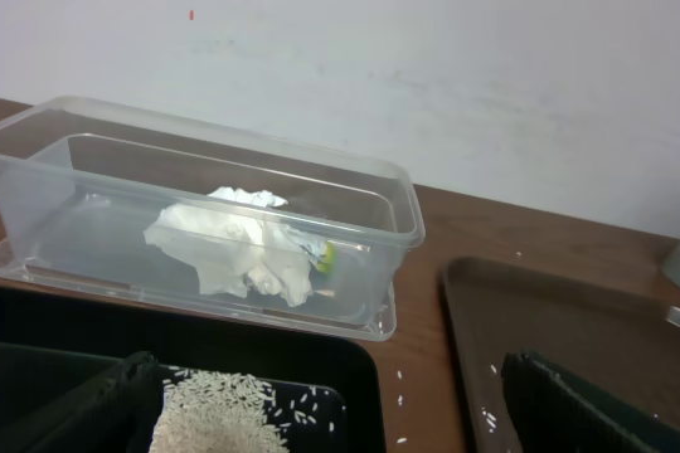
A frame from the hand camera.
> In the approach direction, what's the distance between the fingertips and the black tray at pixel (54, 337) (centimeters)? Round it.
roughly 13 centimeters
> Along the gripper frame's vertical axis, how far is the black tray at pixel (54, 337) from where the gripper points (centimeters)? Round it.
11 centimeters down
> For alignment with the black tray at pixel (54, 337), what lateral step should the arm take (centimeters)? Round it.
18 centimeters to the left
